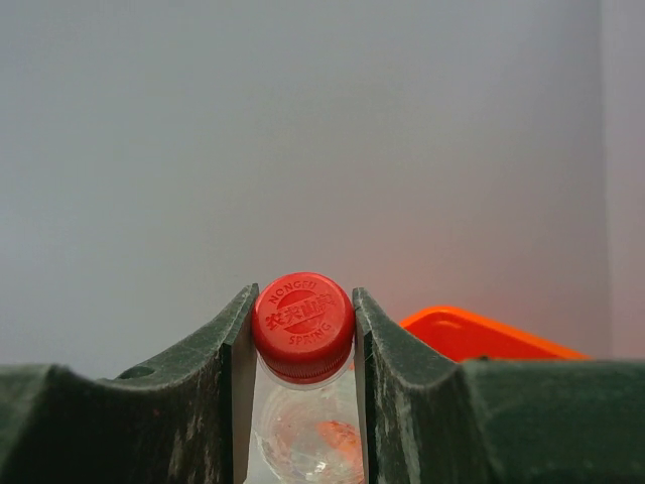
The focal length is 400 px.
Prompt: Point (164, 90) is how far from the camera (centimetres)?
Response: 57.9

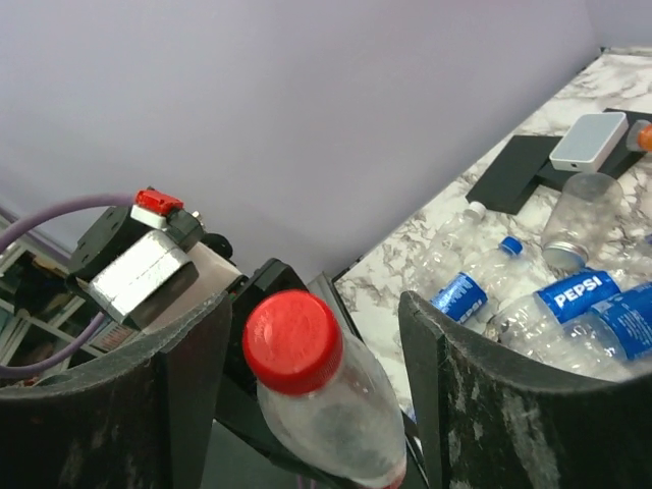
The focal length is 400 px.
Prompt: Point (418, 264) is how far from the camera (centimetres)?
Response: 72.7

